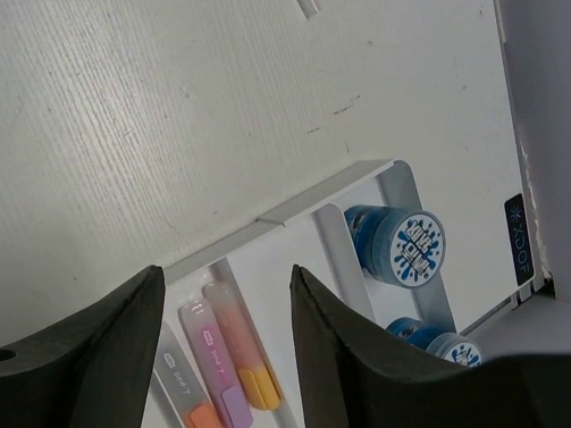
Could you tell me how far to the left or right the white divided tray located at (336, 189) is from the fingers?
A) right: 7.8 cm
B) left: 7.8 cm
A
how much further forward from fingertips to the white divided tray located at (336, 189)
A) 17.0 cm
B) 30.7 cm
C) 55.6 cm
A
